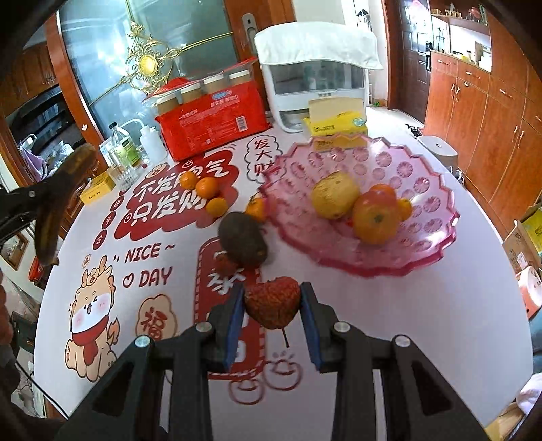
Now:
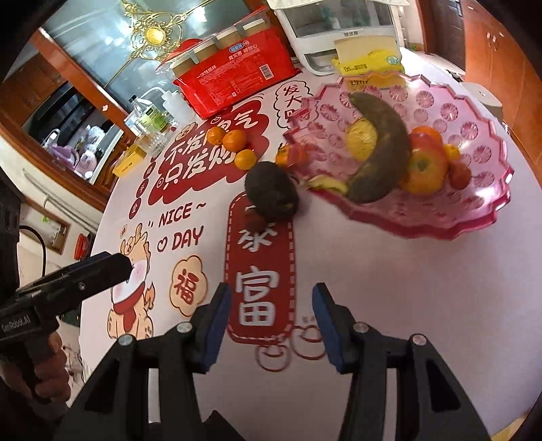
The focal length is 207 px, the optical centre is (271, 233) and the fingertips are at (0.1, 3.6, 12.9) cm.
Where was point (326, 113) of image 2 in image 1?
[295, 170]
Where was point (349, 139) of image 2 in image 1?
[314, 195]
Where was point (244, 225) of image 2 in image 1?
[214, 269]
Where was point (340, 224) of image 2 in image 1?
[306, 269]
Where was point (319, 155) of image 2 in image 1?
[287, 209]
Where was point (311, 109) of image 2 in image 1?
[282, 166]
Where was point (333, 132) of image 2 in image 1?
[300, 188]
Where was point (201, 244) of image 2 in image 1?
[169, 284]
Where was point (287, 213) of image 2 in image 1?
[258, 260]
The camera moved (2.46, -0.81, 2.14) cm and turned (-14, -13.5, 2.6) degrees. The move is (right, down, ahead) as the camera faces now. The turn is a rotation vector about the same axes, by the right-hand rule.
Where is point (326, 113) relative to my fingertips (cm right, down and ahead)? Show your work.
In image 1: (295, 170)
Lens distortion: too large to triangulate
Depth: about 24.6 cm
Right of the camera: about 7.6 cm
Down from the camera: about -16.7 cm
From the fingertips = (right, down, depth) - fingertips = (7.6, -16.7, 24.6) - (0.1, 3.6, 12.9) = (7.5, -20.3, 11.7) cm
Would the fingertips close on that exact spot? no
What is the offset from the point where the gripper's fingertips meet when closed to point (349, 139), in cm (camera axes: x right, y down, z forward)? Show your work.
In image 1: (314, 195)
Lens distortion: too large to triangulate
Depth: about 20.7 cm
Right of the camera: about 8.9 cm
Down from the camera: about -10.8 cm
From the fingertips = (right, down, depth) - fingertips = (8.9, -10.8, 20.7) - (0.1, 3.6, 12.9) = (8.8, -14.4, 7.8) cm
Would the fingertips close on that exact spot? no
